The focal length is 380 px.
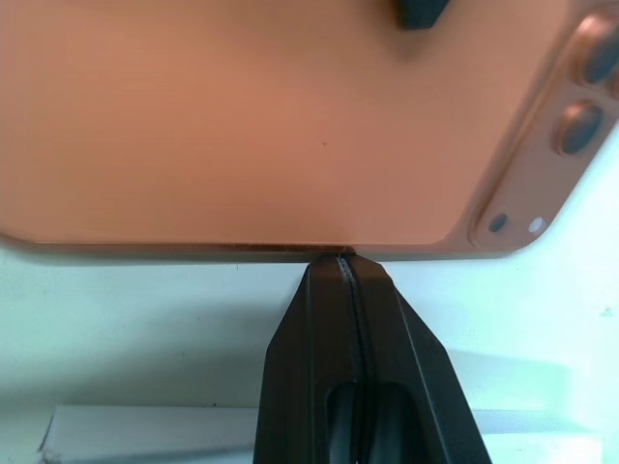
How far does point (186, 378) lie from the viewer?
3.60 inches

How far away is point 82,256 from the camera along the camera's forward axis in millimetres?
72

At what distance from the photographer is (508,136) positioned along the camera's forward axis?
0.299ft

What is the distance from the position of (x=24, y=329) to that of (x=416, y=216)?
0.295ft

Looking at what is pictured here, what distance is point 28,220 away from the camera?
0.07m

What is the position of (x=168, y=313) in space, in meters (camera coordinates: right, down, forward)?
(-0.030, 0.018, 0.085)

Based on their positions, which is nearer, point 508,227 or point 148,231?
point 148,231

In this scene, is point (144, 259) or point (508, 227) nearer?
point (144, 259)

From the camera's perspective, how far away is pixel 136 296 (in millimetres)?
81

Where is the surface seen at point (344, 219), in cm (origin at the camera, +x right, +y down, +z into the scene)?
(0.9, -0.3, 8.6)

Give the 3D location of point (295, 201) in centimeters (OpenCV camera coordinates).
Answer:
(-0.2, -0.6, 7.9)

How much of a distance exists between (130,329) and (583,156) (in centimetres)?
12.2

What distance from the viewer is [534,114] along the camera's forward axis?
89 millimetres

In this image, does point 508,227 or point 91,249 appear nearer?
point 91,249

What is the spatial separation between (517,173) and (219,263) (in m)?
0.08

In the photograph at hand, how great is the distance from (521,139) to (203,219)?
77 mm

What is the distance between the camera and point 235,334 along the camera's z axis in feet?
0.30

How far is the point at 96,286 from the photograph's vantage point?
77mm

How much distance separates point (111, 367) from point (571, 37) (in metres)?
0.13

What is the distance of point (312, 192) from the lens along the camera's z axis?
0.08 metres

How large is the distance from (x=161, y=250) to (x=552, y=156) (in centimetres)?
9.8
